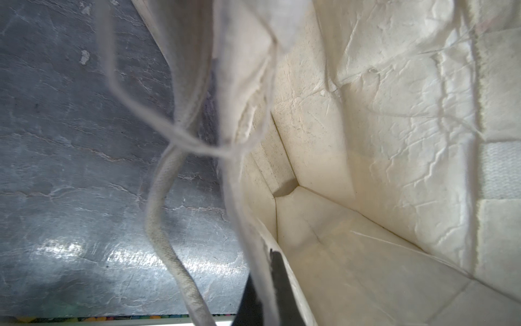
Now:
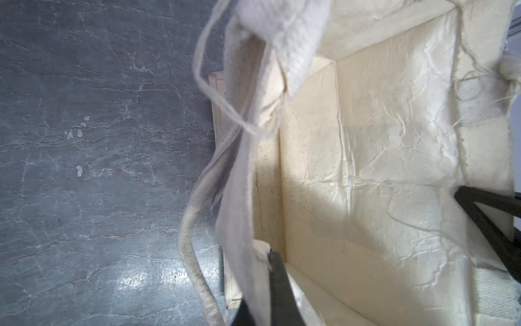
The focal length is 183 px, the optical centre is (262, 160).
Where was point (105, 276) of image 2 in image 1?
[76, 200]
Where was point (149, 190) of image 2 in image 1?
[162, 118]
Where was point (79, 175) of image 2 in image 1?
[82, 62]
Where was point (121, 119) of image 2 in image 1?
[153, 25]
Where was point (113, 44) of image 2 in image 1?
out of view
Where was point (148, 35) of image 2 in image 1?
out of view
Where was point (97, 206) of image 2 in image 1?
[94, 109]
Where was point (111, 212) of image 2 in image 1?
[109, 123]
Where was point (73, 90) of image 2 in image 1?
out of view
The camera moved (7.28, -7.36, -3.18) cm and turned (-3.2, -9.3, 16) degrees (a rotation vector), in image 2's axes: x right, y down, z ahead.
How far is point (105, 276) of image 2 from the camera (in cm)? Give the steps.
Match in image 1: (76, 200)
Lens distortion: small, but non-square pixels can throw off triangulation
Estimated depth ≈ 24.8 cm
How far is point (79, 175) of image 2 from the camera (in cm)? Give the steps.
Match in image 1: (82, 62)
Lens distortion: small, but non-square pixels can throw off triangulation
Estimated depth ≈ 24.5 cm
